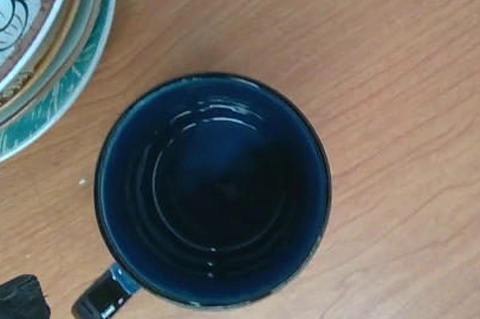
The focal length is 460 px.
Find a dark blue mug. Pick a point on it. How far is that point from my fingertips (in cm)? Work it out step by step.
Where the fingertips would meet: at (275, 304), depth ≈ 9.6 cm
Dark blue mug: at (212, 190), depth ≈ 25.3 cm
Forward = object depth − fingertip depth = 25.3 − 9.6 = 15.7 cm
Right of the fingertips ≈ -3.2 cm
Down from the fingertips ≈ -0.8 cm
Distance = √(forward² + right² + down²) = √(15.7² + (-3.2)² + (-0.8)²) = 16.0 cm
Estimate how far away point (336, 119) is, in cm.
26.4
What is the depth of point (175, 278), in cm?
18.9
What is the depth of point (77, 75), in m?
0.23
